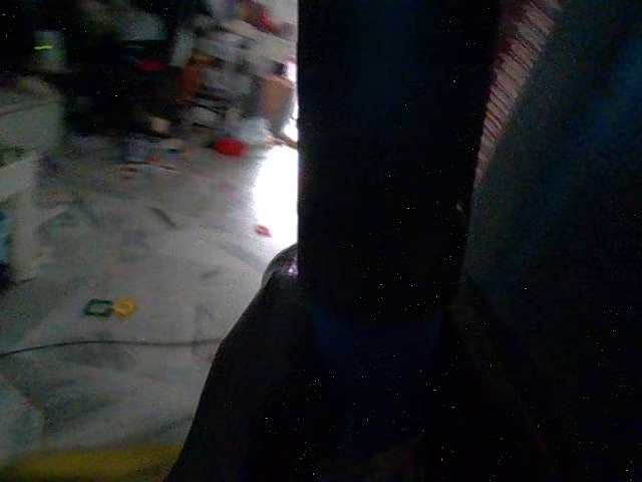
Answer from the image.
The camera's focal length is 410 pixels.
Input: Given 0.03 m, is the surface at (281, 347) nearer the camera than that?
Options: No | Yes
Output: No
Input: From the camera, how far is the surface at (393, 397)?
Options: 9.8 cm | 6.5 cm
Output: 6.5 cm
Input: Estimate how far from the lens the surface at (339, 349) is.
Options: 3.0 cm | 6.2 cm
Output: 6.2 cm
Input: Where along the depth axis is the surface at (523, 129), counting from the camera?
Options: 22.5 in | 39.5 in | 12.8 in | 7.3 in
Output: 22.5 in
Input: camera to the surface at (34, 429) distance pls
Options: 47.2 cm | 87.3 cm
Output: 87.3 cm
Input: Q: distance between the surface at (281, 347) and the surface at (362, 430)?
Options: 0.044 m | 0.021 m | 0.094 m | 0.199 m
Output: 0.021 m
